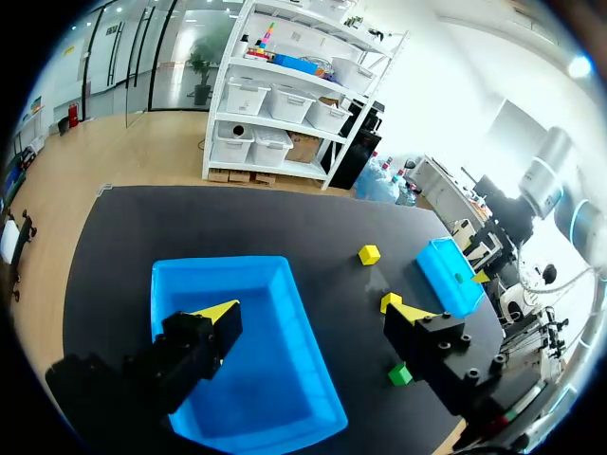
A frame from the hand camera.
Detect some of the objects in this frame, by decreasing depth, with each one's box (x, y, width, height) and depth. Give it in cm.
1. white metal shelf: [210, 155, 117, 26], 177.3 cm
2. cardboard box: [285, 131, 35, 32], 165.3 cm
3. cardboard box: [254, 173, 22, 14], 162.5 cm
4. cardboard box: [229, 171, 21, 12], 150.1 cm
5. clear plastic storage box: [251, 127, 42, 40], 141.2 cm
6. cardboard box: [208, 169, 22, 14], 140.4 cm
7. clear plastic storage box: [306, 100, 47, 34], 135.8 cm
8. clear plastic storage box: [212, 122, 42, 41], 128.7 cm
9. white metal shelf: [216, 100, 130, 44], 119.3 cm
10. clear plastic storage box: [269, 84, 47, 39], 118.9 cm
11. clear plastic storage box: [332, 57, 45, 37], 110.1 cm
12. clear plastic storage box: [226, 77, 45, 39], 103.9 cm
13. white metal shelf: [230, 57, 137, 46], 91.0 cm
14. large blue plastic tray: [416, 237, 69, 81], 40.2 cm
15. yellow cube: [359, 245, 21, 20], 39.2 cm
16. yellow cube: [380, 293, 22, 21], 33.3 cm
17. green cube: [388, 363, 25, 23], 23.4 cm

